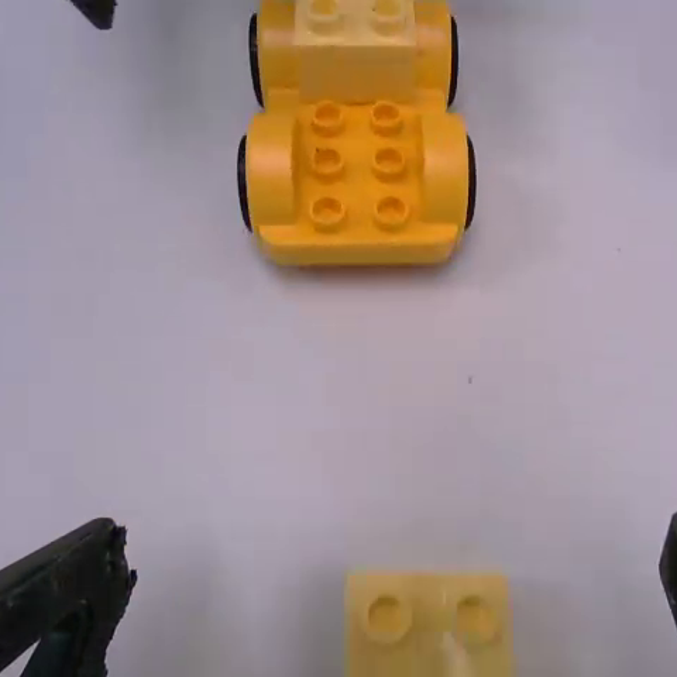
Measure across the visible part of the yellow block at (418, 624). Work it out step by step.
Real size ≈ 3.1 cm
Endpoints: (346, 624), (511, 624)
Apparent size = 511 - 346 = 165 px
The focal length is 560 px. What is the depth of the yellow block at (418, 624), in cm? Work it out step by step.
Distance from the camera = focal length × real size / apparent size = 560 × 3.1 / 165 = 10.5 cm
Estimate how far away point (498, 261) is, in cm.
16.1
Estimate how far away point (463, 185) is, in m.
0.137
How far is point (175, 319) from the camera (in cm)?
14.9
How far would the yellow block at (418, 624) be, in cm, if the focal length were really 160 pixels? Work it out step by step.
Distance from the camera = focal length × real size / apparent size = 160 × 3.1 / 165 = 3.0 cm
